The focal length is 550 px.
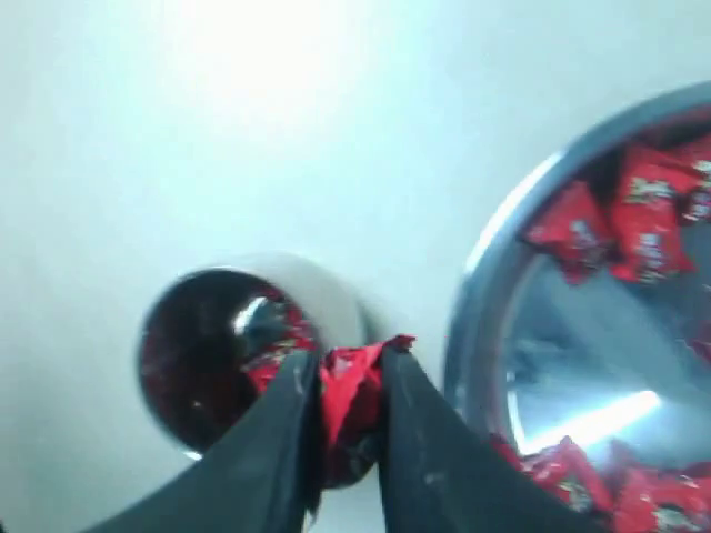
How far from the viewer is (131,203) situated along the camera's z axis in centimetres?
26.8

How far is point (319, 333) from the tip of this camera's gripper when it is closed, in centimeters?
5.6

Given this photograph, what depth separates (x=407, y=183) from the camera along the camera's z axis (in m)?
0.240

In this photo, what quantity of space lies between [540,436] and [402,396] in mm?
158

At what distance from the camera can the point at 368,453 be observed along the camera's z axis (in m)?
0.099

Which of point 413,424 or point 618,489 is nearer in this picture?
point 413,424

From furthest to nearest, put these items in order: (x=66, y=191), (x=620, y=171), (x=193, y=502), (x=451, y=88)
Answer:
(x=66, y=191) > (x=451, y=88) > (x=620, y=171) > (x=193, y=502)

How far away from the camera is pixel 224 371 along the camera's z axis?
22.6cm

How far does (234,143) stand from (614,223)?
0.166 m

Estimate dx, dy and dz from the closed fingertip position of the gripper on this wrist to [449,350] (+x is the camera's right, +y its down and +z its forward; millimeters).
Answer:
(35, 7, 78)

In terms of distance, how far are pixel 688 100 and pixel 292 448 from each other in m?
0.180

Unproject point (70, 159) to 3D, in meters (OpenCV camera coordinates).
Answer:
(-0.141, -0.042, 0.275)

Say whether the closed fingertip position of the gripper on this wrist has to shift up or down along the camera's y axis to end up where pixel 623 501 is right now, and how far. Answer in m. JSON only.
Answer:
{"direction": "down", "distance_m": 0.063}

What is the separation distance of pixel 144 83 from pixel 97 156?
43mm

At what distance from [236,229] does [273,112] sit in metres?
0.057

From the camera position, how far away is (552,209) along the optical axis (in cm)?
20.1

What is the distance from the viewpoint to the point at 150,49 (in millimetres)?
267

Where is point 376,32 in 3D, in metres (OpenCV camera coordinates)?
(0.010, -0.094, 0.244)

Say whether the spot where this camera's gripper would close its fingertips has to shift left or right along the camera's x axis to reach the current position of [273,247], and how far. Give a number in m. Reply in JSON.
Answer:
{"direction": "left", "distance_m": 0.037}

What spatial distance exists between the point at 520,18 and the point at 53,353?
0.886 ft

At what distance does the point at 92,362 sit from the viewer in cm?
27.2

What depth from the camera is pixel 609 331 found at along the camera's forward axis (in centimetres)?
22.3

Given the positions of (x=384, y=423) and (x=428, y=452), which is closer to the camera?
(x=428, y=452)

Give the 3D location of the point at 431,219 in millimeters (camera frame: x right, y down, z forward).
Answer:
(34, -11, 238)

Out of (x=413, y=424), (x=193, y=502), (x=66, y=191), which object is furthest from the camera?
(x=66, y=191)

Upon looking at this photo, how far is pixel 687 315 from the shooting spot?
218mm

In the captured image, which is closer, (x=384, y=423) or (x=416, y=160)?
(x=384, y=423)
